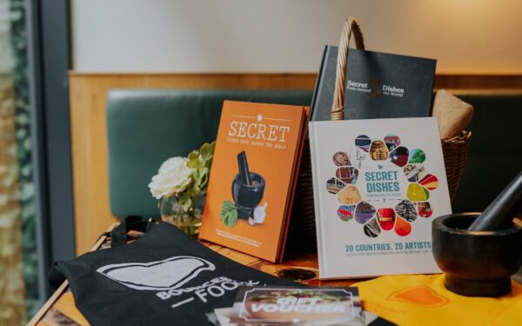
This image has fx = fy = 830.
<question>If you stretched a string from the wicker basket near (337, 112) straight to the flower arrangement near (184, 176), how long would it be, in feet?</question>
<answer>1.0</answer>
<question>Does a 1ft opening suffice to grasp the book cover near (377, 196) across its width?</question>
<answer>yes</answer>
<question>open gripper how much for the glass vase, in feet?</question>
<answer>0.3</answer>
